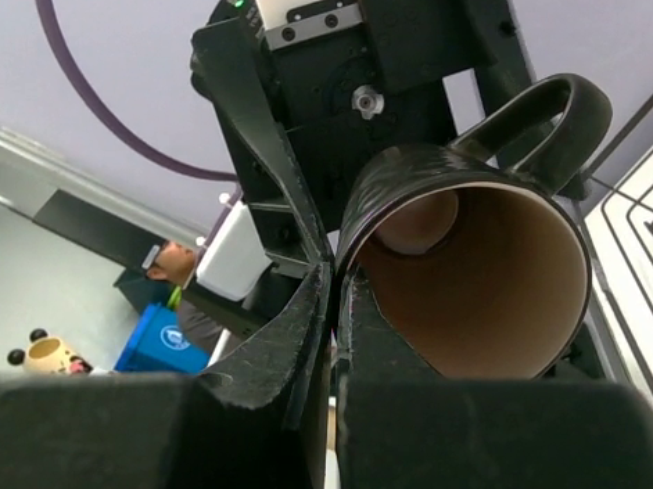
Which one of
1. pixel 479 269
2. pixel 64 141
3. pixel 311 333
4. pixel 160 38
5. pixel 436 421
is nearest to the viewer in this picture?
pixel 436 421

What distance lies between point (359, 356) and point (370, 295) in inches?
1.36

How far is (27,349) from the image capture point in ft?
9.739

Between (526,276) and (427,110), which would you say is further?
(427,110)

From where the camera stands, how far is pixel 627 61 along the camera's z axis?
2.124 feet

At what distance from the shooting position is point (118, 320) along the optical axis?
341.6 cm

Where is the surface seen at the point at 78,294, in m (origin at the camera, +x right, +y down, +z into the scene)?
(-1.507, 0.299, 3.418)

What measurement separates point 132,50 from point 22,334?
2792 mm

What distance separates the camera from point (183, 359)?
121.83 inches

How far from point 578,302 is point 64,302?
3592mm

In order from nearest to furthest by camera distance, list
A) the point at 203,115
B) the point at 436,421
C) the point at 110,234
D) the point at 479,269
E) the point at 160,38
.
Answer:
the point at 436,421 → the point at 479,269 → the point at 160,38 → the point at 203,115 → the point at 110,234

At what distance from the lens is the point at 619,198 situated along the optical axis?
0.683m

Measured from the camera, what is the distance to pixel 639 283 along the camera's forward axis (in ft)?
1.914

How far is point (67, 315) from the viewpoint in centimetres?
327.4

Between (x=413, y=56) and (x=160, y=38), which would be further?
(x=160, y=38)

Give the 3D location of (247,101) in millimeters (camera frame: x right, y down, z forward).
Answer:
(-30, -55, 210)

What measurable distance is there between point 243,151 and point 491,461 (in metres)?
0.215

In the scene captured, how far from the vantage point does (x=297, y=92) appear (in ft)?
0.799

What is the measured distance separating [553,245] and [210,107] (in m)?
0.697

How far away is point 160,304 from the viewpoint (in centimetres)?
335.2

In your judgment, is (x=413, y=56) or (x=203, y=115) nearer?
(x=413, y=56)

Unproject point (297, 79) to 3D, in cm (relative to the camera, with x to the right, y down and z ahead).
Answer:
(-1.3, -7.5, 24.3)

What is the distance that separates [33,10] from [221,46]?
2.232ft
